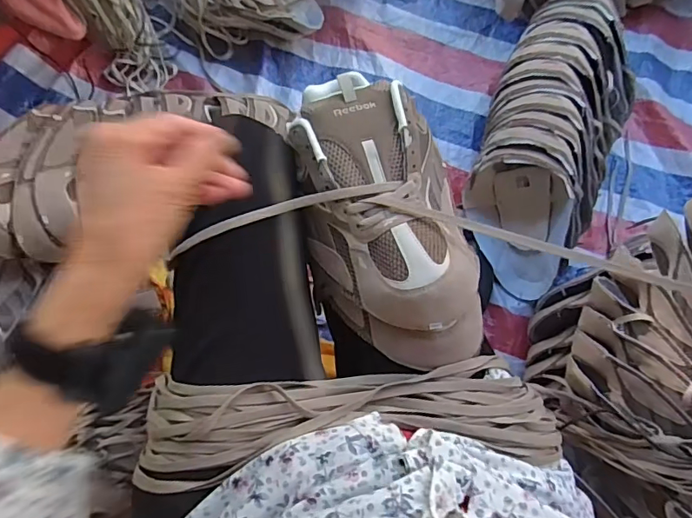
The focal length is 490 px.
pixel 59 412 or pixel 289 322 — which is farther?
pixel 289 322

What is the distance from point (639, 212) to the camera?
915mm

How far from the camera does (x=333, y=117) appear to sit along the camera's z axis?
42.7 cm

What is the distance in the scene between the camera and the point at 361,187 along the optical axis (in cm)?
41.7

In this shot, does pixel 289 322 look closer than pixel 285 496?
No

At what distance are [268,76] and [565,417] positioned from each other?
0.785m

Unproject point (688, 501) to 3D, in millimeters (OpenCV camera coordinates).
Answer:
(382, 271, 538)

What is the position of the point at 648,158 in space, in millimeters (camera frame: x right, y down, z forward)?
(592, -195, 956)

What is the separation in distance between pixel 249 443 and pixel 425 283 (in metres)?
0.183

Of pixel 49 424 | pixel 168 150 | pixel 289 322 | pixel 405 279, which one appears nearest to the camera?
pixel 49 424

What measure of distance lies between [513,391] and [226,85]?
790 millimetres

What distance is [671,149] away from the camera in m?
0.948

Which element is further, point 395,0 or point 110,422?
point 395,0

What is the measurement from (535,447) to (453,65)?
0.810 metres

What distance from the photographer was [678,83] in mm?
1012

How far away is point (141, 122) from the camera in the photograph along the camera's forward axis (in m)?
0.312

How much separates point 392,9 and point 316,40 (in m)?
0.173

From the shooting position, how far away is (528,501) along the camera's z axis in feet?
0.973

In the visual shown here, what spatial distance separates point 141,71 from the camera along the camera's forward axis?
94.9cm

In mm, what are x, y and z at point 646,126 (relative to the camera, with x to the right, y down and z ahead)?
(586, -257, 957)

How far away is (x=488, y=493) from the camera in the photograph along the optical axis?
0.982ft

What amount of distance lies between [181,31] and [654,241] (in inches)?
35.68

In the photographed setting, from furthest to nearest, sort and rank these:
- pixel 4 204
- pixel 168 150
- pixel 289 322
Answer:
1. pixel 4 204
2. pixel 289 322
3. pixel 168 150
